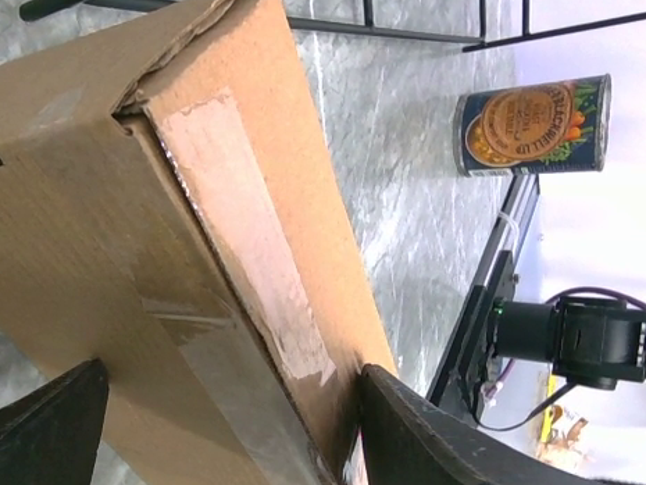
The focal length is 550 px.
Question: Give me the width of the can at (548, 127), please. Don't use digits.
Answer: seven centimetres

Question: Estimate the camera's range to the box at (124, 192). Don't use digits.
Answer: nine centimetres

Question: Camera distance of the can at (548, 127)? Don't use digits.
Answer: forty-two centimetres

